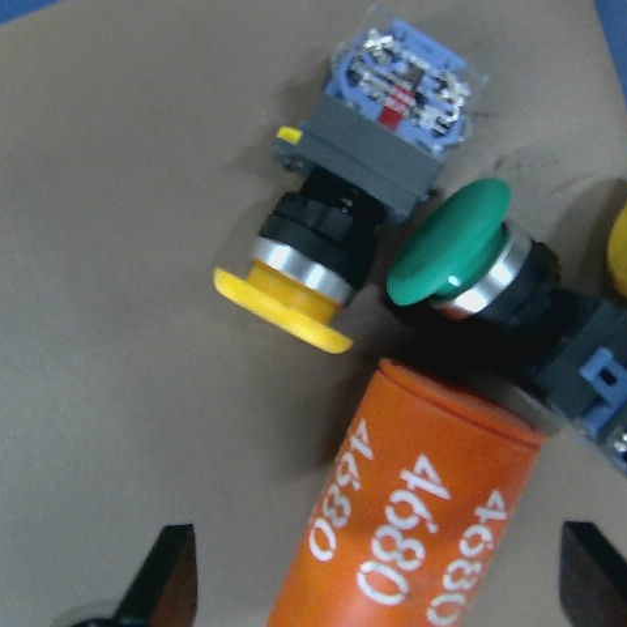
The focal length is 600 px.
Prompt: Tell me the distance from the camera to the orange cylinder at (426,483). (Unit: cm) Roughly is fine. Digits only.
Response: 14

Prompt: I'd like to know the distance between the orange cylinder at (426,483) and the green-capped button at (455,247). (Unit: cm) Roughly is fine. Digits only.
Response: 5

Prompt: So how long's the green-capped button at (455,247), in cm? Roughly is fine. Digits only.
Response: 4

